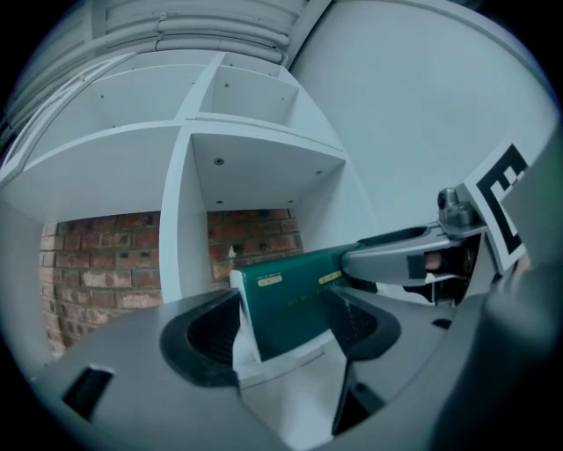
Tell me how far into the scene the pack seen at (290, 300) sits, measured from the camera.
A: 8cm
B: 4cm
C: 6cm
Answer: A
Depth to the spot at (192, 291), please.
A: 5cm
B: 11cm
C: 3cm
D: 24cm
Answer: B
What's the depth of the spot at (310, 206) in this frame?
A: 34cm
B: 52cm
Answer: A
The spot at (317, 230): less than 70cm from camera?
A: Yes
B: No
Answer: A
